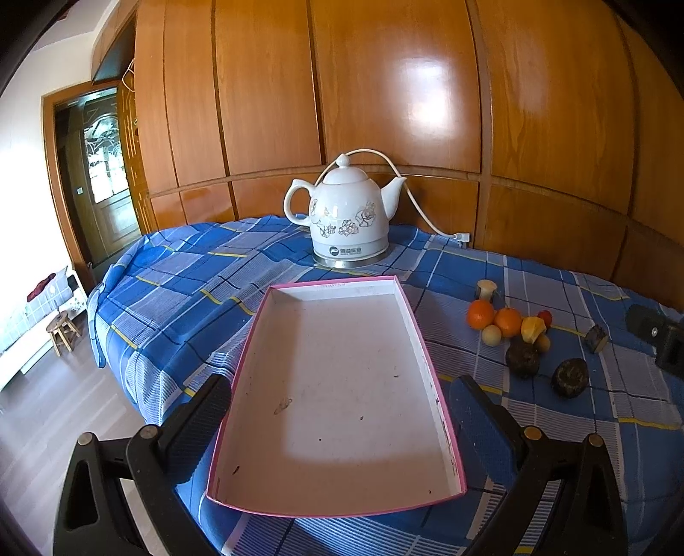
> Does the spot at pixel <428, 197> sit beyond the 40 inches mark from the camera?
No.
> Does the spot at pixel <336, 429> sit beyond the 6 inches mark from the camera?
Yes.
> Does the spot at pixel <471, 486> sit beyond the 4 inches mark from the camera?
Yes.
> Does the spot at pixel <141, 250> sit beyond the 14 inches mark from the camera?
Yes.
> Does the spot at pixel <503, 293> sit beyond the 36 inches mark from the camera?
No.
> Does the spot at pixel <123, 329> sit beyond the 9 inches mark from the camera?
Yes.
